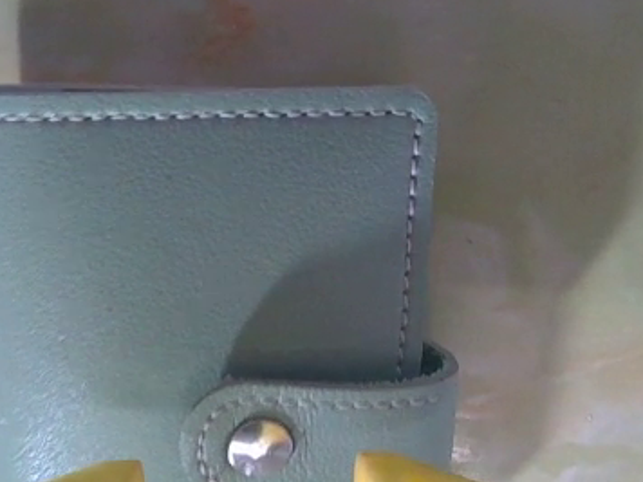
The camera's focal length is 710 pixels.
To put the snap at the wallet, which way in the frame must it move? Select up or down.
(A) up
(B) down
(A)
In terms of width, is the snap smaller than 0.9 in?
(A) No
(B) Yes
(B)
